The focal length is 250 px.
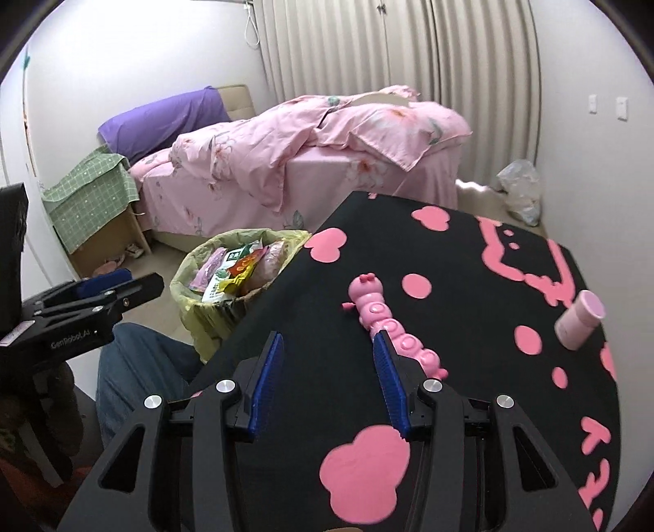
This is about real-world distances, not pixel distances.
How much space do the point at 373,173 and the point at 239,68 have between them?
2.58 meters

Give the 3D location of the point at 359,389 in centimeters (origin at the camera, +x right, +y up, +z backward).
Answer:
(2.9, -10.3, -21.2)

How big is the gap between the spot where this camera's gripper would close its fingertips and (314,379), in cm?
11.1

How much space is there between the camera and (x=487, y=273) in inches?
12.63

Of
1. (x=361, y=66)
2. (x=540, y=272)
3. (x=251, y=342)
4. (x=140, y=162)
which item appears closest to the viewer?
(x=251, y=342)

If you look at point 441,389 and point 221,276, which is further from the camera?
point 221,276

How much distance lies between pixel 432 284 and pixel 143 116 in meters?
2.16

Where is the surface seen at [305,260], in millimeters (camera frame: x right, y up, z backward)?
(-31, 21, -352)

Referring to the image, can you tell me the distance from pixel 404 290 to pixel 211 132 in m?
0.87

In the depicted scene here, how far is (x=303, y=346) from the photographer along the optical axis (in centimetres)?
25.0

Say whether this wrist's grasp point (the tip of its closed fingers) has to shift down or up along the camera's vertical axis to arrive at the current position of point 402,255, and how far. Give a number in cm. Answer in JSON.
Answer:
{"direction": "up", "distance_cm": 6.5}

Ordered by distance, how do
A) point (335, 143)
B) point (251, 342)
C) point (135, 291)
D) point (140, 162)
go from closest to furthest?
point (135, 291)
point (251, 342)
point (335, 143)
point (140, 162)

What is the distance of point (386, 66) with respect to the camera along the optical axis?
161.4 cm

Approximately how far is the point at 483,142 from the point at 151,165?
2472mm

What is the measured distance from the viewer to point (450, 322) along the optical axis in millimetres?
263

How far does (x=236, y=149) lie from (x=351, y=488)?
0.73 m

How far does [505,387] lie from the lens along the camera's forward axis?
0.19 metres

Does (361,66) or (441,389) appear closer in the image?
(441,389)

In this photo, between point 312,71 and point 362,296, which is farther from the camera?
point 312,71

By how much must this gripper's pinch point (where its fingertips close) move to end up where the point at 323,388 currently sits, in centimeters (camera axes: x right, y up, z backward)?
(-0.5, -6.6, -8.4)

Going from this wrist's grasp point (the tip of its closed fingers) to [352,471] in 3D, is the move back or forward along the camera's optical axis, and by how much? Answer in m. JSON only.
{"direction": "forward", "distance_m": 0.025}

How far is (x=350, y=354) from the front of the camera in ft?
0.79

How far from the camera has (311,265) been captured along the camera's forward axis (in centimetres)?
34.3

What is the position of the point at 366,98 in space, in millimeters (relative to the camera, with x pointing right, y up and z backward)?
(116, 525, -615)

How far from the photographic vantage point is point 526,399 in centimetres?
17.6

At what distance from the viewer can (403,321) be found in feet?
0.88

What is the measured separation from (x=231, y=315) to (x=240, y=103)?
252.8 cm
